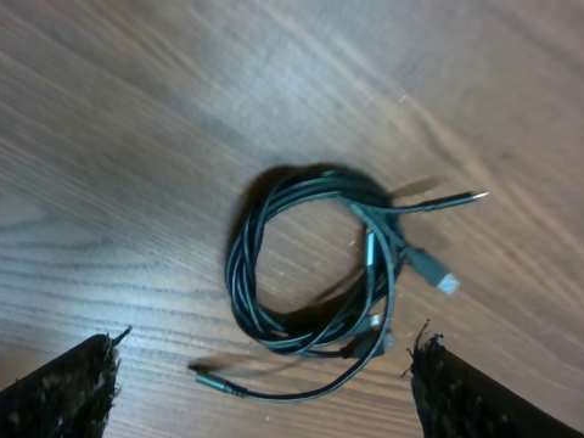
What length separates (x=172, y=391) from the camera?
0.898 feet

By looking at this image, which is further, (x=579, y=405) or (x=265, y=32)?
(x=579, y=405)

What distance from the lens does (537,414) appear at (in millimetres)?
64

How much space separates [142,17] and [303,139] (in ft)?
0.346

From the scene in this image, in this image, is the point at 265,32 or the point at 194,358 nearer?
the point at 265,32

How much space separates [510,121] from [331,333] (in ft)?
0.601

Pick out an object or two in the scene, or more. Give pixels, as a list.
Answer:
- cables (377, 263)

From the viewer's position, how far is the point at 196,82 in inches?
8.17

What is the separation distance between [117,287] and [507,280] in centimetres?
28.7

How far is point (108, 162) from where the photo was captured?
0.690 ft

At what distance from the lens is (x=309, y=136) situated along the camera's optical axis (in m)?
0.234

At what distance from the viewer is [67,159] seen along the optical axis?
0.205 metres

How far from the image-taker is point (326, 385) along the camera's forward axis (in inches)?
12.12

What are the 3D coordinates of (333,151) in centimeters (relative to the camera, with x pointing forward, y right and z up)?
(24.1, 2.5, 4.1)

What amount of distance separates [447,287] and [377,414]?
13.8 cm

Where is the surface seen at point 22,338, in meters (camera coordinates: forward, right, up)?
(0.233, -0.166, -0.074)

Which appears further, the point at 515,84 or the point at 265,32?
the point at 515,84

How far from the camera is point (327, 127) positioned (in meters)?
0.235
